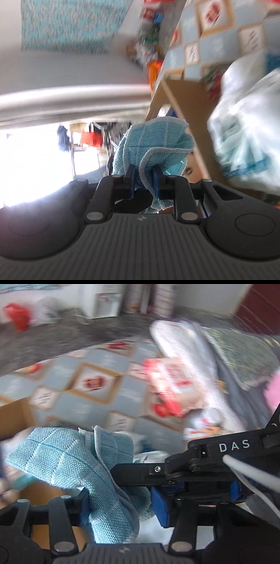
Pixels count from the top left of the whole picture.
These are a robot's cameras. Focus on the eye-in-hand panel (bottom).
(1) please estimate depth for the light-blue waffle-weave cloth @ column 79, row 458
A rough figure will do. Reply in plain English.
Solution: 12 cm from the camera.
(2) In this picture, how far from the camera is the spot at column 173, row 305? A rough figure will do. Reply in plain English.
Solution: The depth is 169 cm.
(3) From the camera, how far is the spot at column 33, row 407? A rough figure will do. Reply in plain English.
Solution: Its depth is about 43 cm.
(4) i need the depth for the spot at column 42, row 388
A rough figure will do. Reply in plain English.
Solution: Roughly 47 cm.
(5) Depth reading at the spot at column 240, row 343? A rough figure will do. Reply in plain English.
Solution: I'd say 72 cm.
